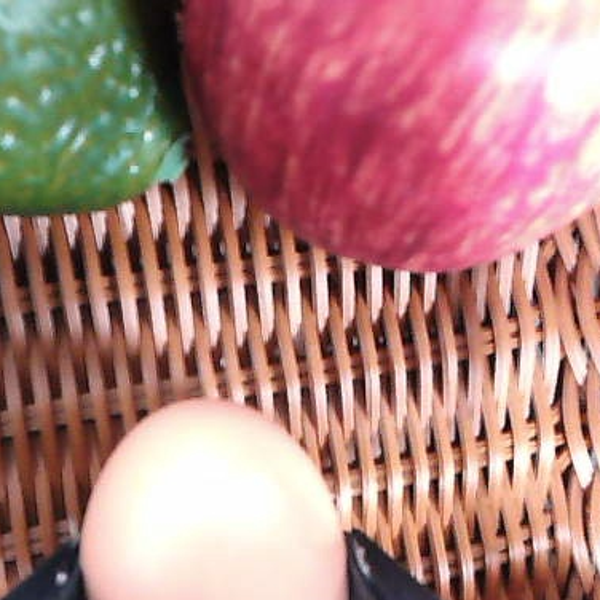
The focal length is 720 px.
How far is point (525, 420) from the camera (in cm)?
14.5
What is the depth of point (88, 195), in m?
0.104
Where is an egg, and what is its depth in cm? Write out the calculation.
Pixel: (211, 549)
Edges: (87, 599), (343, 563)
Size in pixels = √((343 − 87)² + (599 − 563)²) = 259 px
True size ≈ 3.8 cm
Distance from the camera = focal length × true size / size in pixels = 720 × 3.8 / 259 = 10.6 cm
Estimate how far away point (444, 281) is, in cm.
14.0
